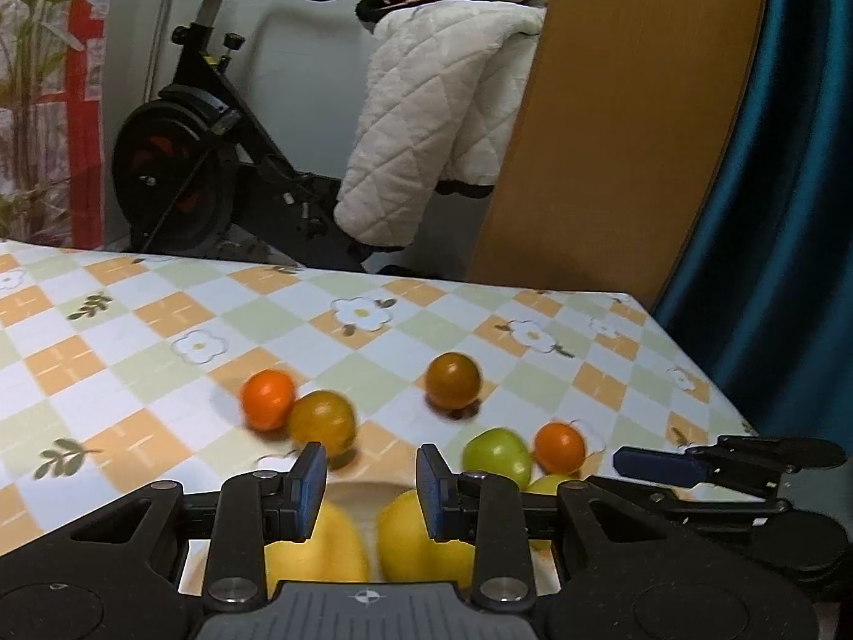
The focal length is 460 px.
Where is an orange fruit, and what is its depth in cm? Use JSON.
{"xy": [267, 396], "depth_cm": 28.5}
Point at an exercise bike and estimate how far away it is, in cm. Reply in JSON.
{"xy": [182, 179], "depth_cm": 111.7}
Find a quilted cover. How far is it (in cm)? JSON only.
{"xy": [448, 68], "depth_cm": 66.0}
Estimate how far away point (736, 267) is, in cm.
50.1
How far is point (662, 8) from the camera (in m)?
0.402
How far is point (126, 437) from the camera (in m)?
0.268
